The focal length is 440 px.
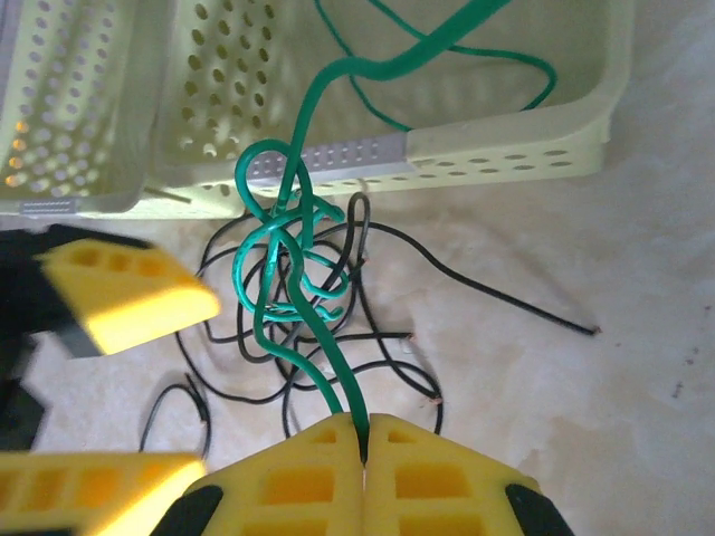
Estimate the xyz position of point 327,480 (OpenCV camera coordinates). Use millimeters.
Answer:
(-5, 33, 69)

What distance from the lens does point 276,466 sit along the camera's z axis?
70 millimetres

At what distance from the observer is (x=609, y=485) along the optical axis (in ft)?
0.571

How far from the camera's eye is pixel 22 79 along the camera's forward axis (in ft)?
1.139

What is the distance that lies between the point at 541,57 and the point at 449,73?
0.046 metres

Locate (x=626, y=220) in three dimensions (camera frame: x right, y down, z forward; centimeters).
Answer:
(11.3, -2.2, 18.3)

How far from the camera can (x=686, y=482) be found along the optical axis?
16.2 cm

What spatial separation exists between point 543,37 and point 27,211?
0.332 meters

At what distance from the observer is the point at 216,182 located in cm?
19.7

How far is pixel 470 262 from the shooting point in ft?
0.708

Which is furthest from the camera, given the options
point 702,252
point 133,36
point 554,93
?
point 133,36

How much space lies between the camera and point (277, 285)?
0.275 m

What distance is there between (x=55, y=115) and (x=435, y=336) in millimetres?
367

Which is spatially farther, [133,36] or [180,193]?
[133,36]

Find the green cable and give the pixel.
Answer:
(293,251)

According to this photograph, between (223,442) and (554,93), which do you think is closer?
(554,93)

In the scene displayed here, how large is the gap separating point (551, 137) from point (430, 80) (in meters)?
0.132

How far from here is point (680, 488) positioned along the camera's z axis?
162 millimetres
